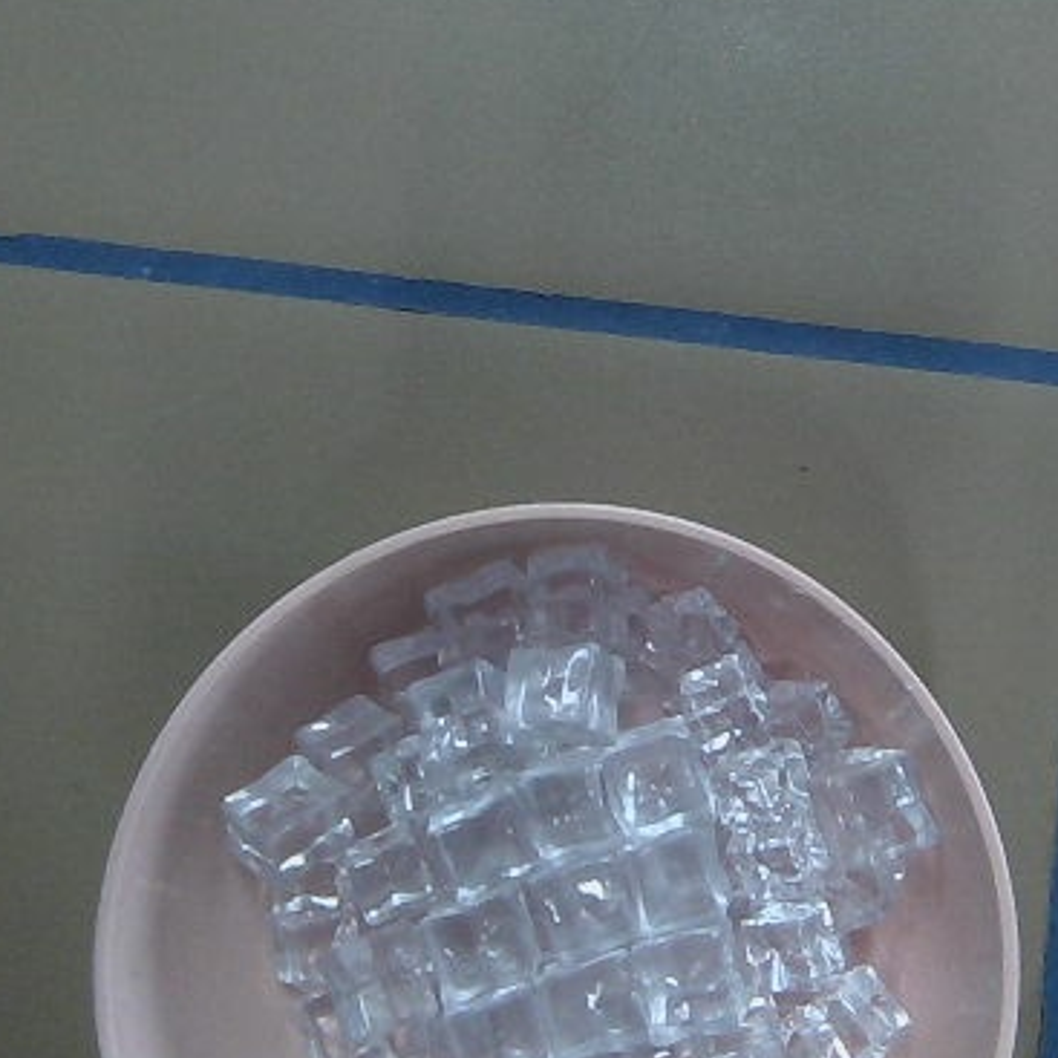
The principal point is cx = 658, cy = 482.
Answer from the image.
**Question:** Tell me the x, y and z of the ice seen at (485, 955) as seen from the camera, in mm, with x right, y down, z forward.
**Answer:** (-43, 118, 332)

